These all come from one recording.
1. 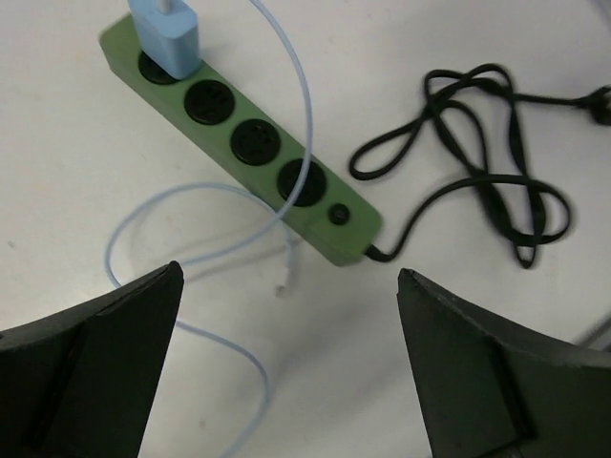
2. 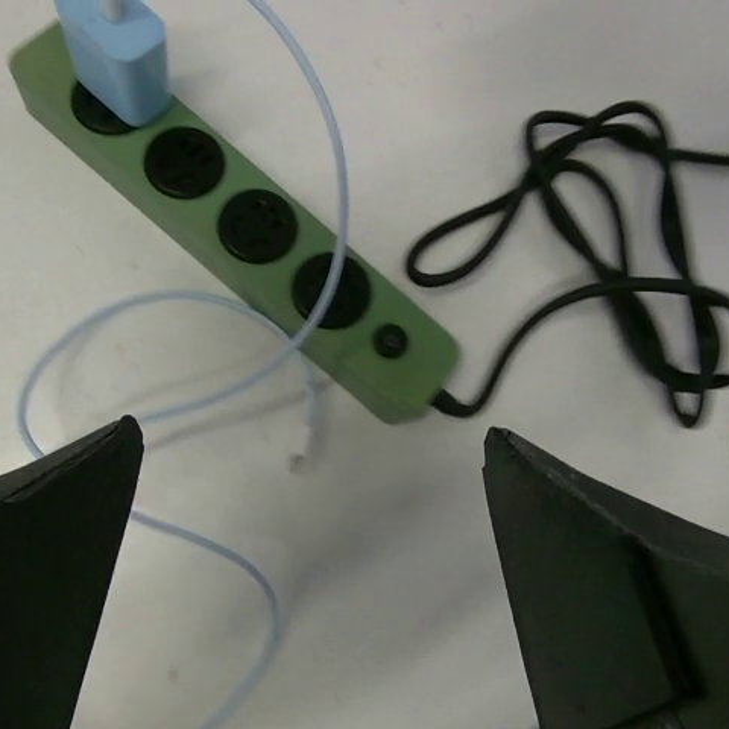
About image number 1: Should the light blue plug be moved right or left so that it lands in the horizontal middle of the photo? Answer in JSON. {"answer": "right"}
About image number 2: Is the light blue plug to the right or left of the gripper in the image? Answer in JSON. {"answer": "left"}
